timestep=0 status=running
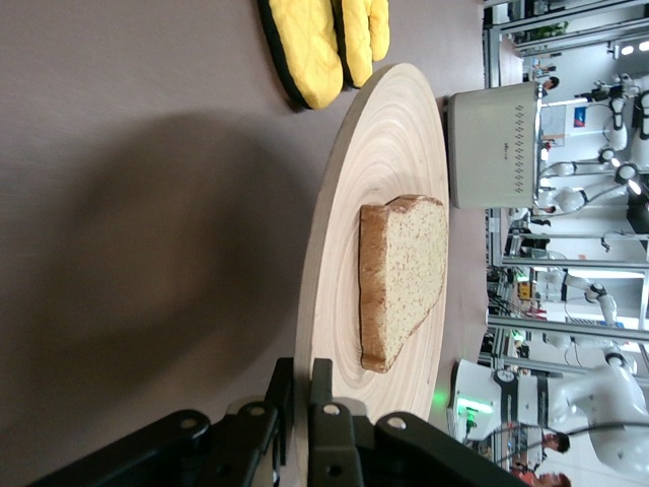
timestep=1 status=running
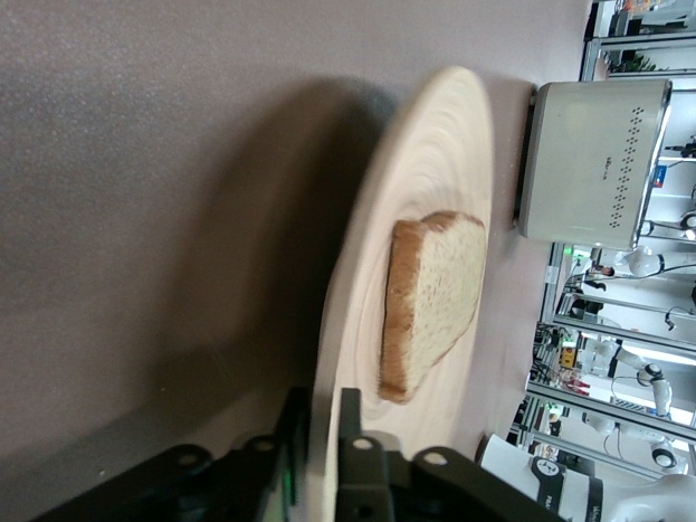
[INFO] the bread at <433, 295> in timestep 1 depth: 24 cm
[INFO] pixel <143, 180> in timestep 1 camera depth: 14 cm
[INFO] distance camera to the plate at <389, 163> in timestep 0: 24 cm
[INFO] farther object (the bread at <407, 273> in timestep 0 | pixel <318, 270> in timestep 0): The bread at <407, 273> in timestep 0
